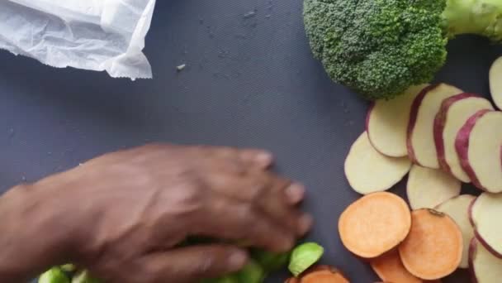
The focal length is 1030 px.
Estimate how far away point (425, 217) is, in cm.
78.9
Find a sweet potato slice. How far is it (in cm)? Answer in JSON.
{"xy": [452, 127], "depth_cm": 78.1}
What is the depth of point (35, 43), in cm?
80.9
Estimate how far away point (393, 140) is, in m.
0.79
